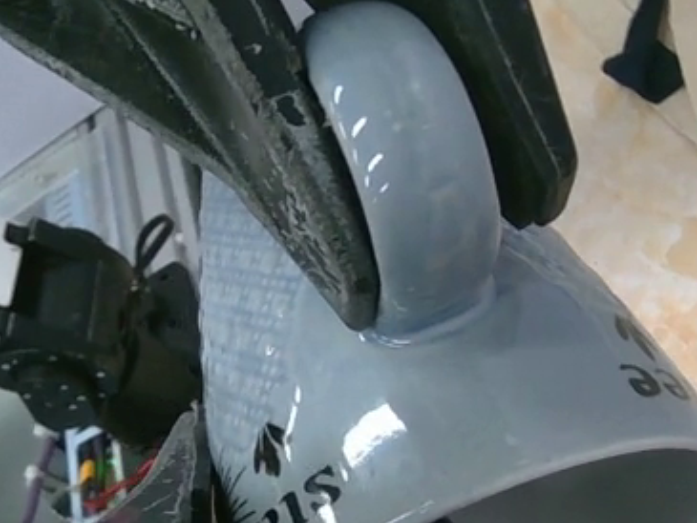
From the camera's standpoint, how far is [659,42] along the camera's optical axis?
0.459 m

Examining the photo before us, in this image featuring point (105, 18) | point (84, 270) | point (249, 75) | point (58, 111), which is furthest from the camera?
point (58, 111)

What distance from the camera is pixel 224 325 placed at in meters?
0.115

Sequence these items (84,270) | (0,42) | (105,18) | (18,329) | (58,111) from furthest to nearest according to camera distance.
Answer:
1. (58,111)
2. (0,42)
3. (84,270)
4. (18,329)
5. (105,18)

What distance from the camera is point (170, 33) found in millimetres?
91

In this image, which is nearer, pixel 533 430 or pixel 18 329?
pixel 533 430

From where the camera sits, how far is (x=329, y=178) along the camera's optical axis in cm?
8.2

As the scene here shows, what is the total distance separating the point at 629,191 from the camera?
1.416ft

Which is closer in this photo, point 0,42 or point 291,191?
point 291,191

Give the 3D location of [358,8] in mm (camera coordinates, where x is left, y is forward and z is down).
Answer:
(-1, 85, -25)

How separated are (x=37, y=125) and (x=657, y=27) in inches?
19.27

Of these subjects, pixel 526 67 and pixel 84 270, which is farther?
pixel 84 270

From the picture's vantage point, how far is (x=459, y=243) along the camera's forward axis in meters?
0.085

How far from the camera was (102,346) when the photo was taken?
1.297 feet

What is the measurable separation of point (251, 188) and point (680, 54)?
1.106ft

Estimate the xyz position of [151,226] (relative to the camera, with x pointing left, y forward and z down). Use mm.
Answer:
(142, 592, -25)

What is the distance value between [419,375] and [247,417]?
2.5 cm

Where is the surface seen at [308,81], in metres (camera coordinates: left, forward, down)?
(0.004, 0.083, -0.018)

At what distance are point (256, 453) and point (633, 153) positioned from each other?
0.384m

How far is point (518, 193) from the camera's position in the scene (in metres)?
0.096

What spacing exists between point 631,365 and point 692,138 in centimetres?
36.7

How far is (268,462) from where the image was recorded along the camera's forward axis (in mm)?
99

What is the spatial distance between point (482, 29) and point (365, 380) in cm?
4.0
